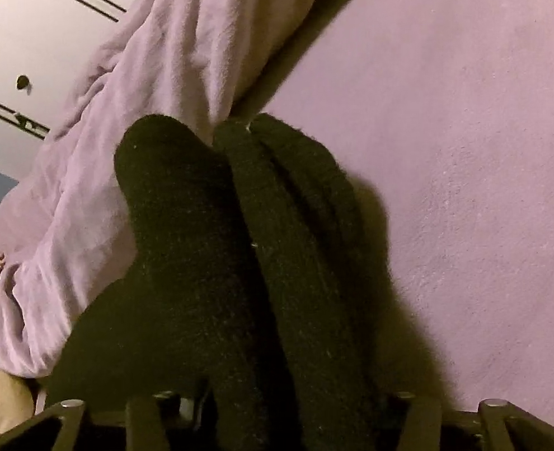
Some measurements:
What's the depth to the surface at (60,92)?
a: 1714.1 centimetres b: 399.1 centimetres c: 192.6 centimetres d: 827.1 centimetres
c: 192.6 centimetres
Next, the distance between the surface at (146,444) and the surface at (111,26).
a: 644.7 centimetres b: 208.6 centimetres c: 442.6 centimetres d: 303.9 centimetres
b: 208.6 centimetres
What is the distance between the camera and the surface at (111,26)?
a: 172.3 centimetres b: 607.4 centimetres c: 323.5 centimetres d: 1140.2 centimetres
a: 172.3 centimetres
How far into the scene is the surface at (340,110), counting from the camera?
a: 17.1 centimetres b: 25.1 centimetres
b: 25.1 centimetres
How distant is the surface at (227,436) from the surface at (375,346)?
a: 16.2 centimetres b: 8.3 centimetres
b: 8.3 centimetres
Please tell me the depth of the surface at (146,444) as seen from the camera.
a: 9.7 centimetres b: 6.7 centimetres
b: 6.7 centimetres
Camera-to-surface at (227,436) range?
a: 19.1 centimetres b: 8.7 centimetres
b: 8.7 centimetres
